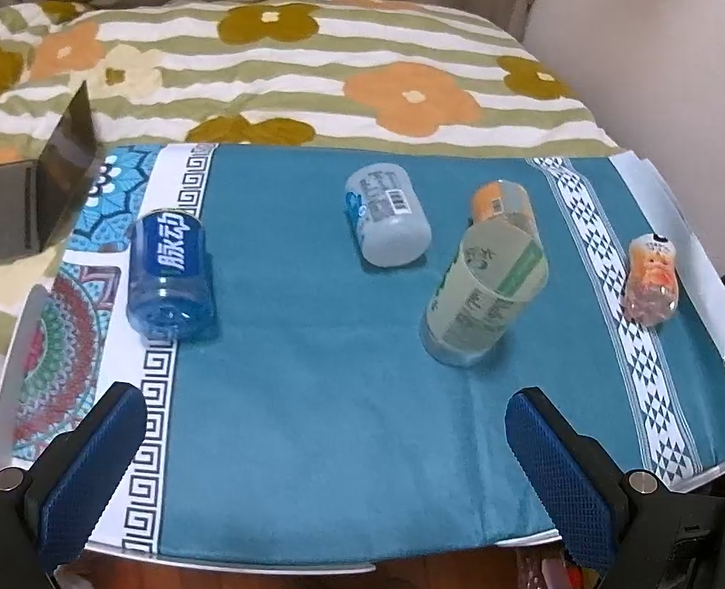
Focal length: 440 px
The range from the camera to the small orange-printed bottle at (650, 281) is 35.7 centimeters.
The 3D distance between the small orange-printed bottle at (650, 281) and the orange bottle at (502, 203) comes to 17.1 centimeters.
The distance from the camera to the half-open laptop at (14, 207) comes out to 58.3 centimeters.
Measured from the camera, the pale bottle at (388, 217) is 34.0 centimeters away.
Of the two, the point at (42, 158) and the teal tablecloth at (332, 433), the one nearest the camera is the teal tablecloth at (332, 433).
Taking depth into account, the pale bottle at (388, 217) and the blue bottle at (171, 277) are 17.1 centimeters apart.
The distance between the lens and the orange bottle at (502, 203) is 37.1 centimeters.
